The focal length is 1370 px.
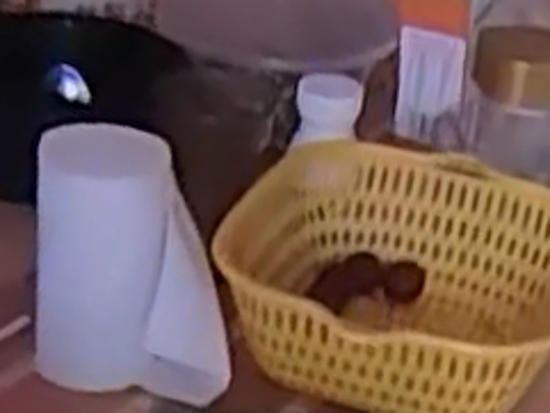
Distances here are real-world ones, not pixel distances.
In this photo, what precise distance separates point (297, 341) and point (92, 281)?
105 millimetres

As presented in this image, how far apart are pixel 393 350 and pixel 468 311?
170mm

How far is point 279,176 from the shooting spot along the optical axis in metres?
0.842

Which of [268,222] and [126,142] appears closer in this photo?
[126,142]

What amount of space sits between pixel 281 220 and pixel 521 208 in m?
0.149

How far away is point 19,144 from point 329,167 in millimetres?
205

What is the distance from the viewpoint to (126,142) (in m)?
0.702

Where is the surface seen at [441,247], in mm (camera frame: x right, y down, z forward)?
(101, 25, 830)

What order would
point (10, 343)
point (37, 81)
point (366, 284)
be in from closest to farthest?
point (10, 343) < point (366, 284) < point (37, 81)

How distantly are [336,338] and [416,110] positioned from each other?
0.351 m

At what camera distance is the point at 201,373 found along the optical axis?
2.259ft

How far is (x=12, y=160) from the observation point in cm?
89.7

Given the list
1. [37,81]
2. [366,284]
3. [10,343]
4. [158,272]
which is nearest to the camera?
[158,272]

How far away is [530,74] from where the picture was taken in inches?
32.23

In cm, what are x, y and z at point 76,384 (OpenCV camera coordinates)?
(-9.9, 9.0, 71.1)

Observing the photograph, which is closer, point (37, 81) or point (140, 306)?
point (140, 306)

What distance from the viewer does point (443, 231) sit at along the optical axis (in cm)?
82.9

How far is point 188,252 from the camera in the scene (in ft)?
2.243

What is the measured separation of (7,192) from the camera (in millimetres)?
887

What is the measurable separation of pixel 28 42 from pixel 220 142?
18.4cm

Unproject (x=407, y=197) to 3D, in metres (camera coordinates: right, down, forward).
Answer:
(0.080, -0.005, 0.831)

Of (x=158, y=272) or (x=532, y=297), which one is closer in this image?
(x=158, y=272)

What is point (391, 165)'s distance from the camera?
828mm
